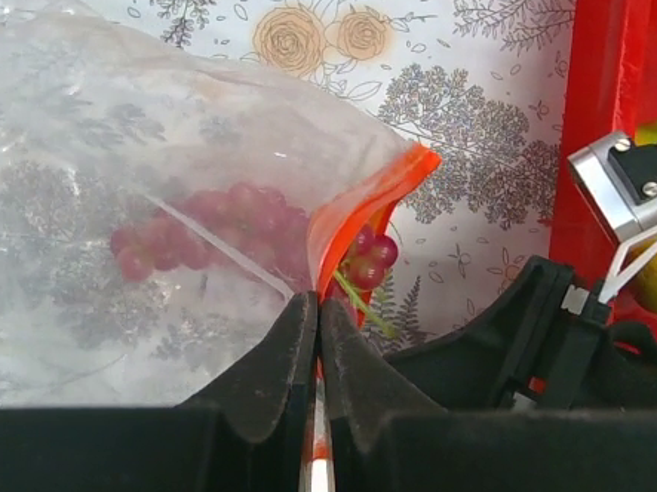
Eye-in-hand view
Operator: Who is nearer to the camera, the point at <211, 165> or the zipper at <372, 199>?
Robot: The zipper at <372, 199>.
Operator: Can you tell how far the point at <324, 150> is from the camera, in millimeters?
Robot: 314 mm.
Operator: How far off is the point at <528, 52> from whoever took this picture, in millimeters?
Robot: 339 mm.
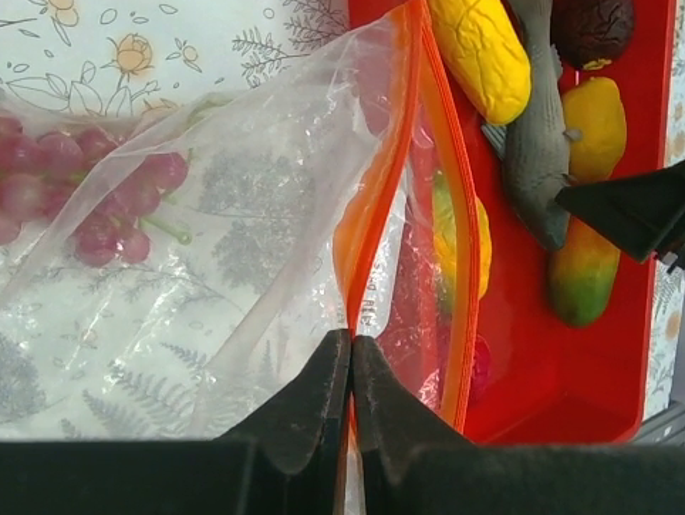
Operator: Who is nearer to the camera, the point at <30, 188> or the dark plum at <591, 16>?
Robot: The point at <30, 188>.
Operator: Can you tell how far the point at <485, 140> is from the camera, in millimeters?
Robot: 441 mm.
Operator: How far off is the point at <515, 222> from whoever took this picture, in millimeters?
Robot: 479 mm.
